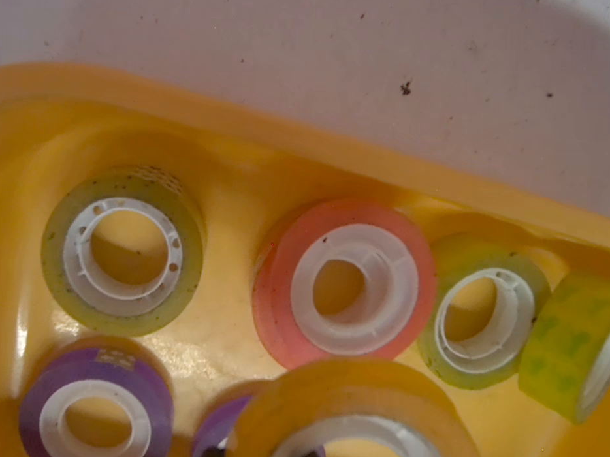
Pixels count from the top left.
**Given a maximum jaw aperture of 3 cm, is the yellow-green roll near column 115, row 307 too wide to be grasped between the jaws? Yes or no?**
Yes.

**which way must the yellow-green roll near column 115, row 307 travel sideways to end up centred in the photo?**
Right.

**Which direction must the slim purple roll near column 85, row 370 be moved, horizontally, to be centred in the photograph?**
Right.

